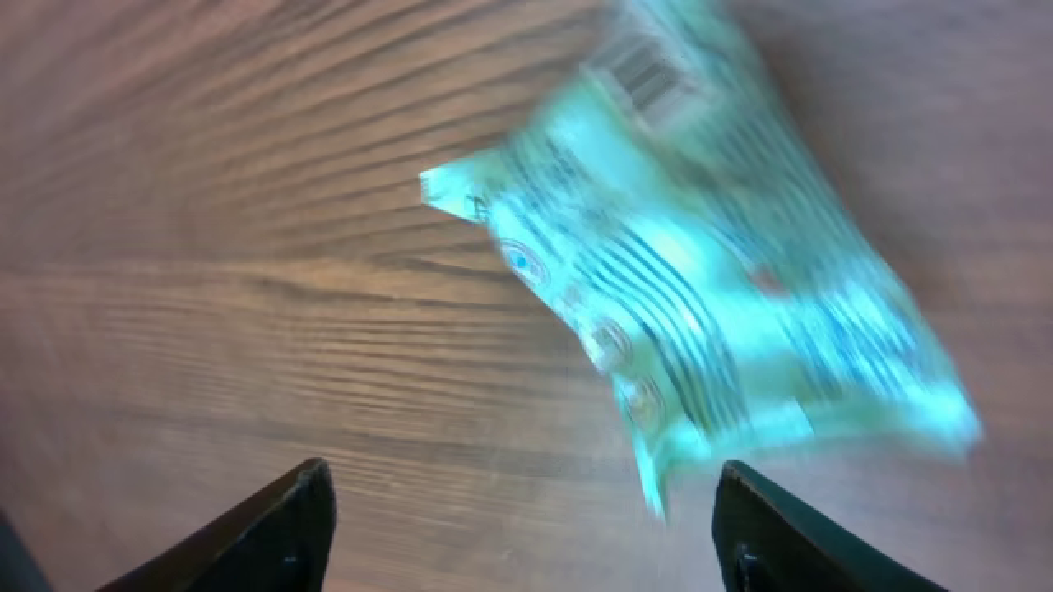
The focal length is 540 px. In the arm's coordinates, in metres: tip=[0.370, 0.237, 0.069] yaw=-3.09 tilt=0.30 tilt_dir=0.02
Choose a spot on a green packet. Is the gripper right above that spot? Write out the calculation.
Green packet: at (736, 235)
Going straight down, the gripper lands at: (596, 312)
Error right in the picture ≈ 0.034 m
Error up in the picture ≈ 0.033 m
Picture right, in the arm's axes = (cos(yaw), sin(yaw)) = (cos(-3.09), sin(-3.09)) = (-0.999, -0.052)
Picture up, in the arm's axes = (-sin(yaw), cos(yaw)) = (0.052, -0.999)
Move = error right · picture right + error up · picture up = 0.034 · (-0.999, -0.052) + 0.033 · (0.052, -0.999) = (-0.032, -0.035) m
Goal = tip + move = (0.370, 0.237) + (-0.032, -0.035) = (0.338, 0.202) m
Distance to move = √((-0.032)² + (-0.035)²) = 0.047 m
Lined up (within 0.02 m)? 0.047 ≥ 0.02, so no
